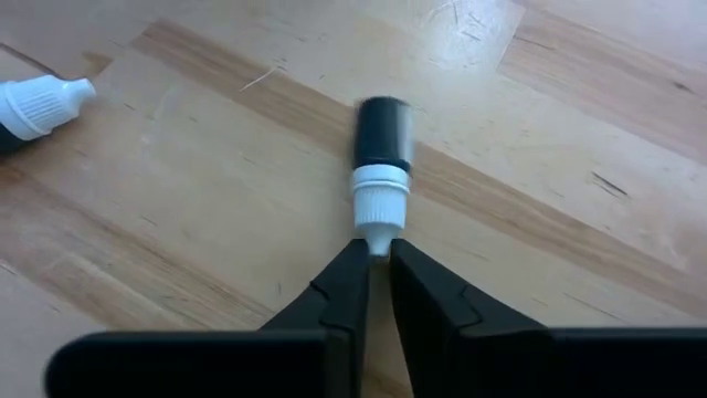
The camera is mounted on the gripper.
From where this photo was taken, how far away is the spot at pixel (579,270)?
111 mm
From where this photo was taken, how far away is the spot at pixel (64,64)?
127 mm
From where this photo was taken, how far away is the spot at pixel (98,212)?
109 mm
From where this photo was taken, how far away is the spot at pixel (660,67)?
144 mm
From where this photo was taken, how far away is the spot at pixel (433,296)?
69 mm
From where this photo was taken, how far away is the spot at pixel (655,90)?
139 mm
